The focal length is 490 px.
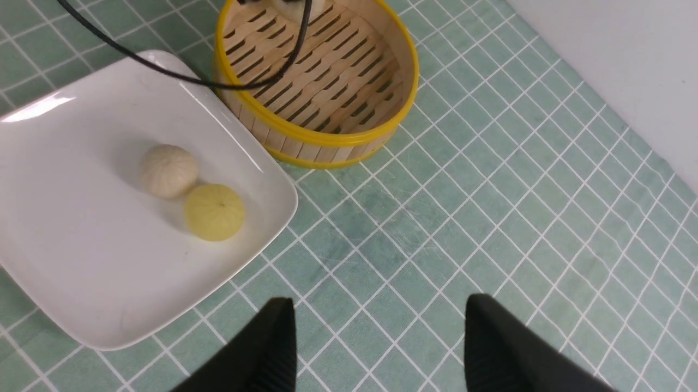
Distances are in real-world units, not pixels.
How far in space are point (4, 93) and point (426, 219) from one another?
0.45 meters

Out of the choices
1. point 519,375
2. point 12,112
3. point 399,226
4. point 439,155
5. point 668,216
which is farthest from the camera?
point 668,216

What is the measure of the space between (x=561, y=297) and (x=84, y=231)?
0.51 meters

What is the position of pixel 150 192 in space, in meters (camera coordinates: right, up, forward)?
(-0.198, 0.012, 0.471)

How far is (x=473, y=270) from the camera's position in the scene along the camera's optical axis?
1.856ft

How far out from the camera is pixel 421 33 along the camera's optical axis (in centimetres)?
69.1

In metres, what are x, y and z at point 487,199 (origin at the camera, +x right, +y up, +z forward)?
(0.159, 0.007, 0.613)

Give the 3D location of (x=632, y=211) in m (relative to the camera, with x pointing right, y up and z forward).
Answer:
(0.376, -0.009, 0.684)

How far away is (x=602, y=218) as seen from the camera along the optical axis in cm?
66.2

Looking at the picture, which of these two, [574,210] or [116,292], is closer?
[116,292]

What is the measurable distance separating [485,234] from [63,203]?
44.2cm

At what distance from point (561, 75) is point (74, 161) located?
25.89 inches

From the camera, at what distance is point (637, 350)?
59.5cm

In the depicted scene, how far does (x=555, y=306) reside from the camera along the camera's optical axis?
582 millimetres

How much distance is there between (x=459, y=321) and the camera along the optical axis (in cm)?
53.5

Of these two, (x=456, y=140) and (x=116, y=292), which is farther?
(x=456, y=140)

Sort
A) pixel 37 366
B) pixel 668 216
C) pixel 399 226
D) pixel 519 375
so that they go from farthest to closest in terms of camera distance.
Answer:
1. pixel 668 216
2. pixel 399 226
3. pixel 37 366
4. pixel 519 375

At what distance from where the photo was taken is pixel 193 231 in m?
0.46

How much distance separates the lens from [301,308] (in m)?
0.49

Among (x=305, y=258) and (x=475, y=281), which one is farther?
(x=475, y=281)

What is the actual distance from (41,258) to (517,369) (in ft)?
1.50

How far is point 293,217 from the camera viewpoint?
20.54 inches

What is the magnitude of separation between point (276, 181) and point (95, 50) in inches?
9.42
